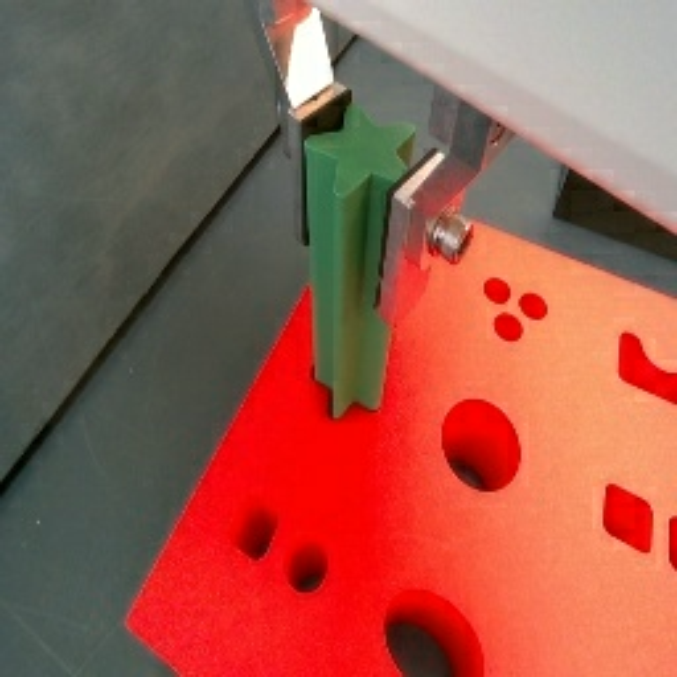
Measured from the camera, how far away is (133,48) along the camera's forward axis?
0.30m

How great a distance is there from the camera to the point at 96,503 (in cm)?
24.0

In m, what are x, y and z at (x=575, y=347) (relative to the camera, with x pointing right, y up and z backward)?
(0.129, -0.002, -0.216)

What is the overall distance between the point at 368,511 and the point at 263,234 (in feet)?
0.70

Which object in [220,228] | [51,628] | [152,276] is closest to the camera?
[51,628]

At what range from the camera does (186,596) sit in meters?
0.16

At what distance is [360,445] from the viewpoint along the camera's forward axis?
7.73 inches

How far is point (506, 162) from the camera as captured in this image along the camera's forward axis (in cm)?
37.3

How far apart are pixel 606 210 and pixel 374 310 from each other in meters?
0.26

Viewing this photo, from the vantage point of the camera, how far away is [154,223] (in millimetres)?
311

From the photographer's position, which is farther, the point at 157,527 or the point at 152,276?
the point at 152,276

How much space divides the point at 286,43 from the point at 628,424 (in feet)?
0.64

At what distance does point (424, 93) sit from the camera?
432mm

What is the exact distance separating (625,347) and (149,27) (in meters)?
0.36

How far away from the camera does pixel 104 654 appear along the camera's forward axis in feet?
0.67

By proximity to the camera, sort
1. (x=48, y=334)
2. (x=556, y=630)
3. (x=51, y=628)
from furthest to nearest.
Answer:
1. (x=48, y=334)
2. (x=51, y=628)
3. (x=556, y=630)

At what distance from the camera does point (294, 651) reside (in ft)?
0.51

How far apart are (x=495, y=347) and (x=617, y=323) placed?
0.07 m

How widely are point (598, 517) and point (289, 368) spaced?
5.90 inches

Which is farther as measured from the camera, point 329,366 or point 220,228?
point 220,228

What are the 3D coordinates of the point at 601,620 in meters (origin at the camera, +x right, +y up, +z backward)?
(0.102, -0.079, -0.155)

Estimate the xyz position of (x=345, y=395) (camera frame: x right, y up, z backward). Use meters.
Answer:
(0.007, -0.019, -0.192)

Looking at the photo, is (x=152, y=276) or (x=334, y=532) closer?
(x=334, y=532)
